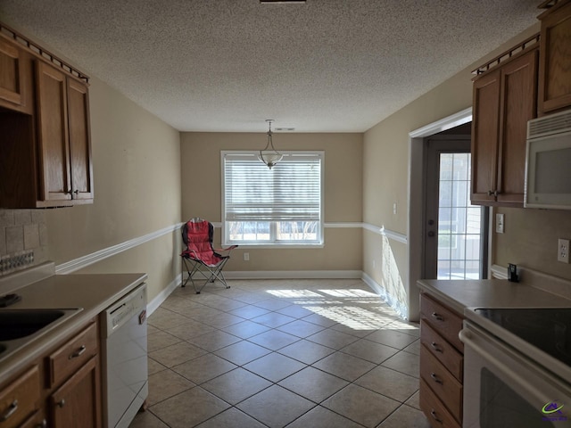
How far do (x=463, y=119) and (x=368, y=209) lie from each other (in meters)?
2.94

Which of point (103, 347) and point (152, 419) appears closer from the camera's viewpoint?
point (103, 347)

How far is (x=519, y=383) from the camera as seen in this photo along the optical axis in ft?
4.52

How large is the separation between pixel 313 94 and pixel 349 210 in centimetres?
287

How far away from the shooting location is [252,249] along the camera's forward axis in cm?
621

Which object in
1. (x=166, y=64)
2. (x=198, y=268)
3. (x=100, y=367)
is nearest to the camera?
(x=100, y=367)

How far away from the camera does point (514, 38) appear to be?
2400 millimetres

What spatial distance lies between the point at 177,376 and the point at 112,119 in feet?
7.58

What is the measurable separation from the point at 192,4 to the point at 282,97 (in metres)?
1.97

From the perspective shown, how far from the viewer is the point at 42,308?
1828 mm

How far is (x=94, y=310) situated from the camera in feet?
6.01

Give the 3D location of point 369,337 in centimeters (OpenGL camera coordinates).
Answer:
(83, -122, -372)

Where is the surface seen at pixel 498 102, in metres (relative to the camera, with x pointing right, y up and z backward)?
(1.20, 0.63, -2.14)

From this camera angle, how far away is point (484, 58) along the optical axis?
2.73 metres

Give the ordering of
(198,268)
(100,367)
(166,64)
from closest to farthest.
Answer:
(100,367), (166,64), (198,268)

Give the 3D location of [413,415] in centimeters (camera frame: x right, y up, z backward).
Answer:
(83, -130, -244)

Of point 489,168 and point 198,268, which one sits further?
point 198,268

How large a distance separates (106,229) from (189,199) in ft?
9.32

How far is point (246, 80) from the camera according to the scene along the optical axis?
3270 millimetres

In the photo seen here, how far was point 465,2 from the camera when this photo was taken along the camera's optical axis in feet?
6.33

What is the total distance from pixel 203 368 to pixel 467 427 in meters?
2.03

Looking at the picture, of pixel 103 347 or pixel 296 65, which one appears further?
pixel 296 65

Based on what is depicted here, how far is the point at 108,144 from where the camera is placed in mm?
3355
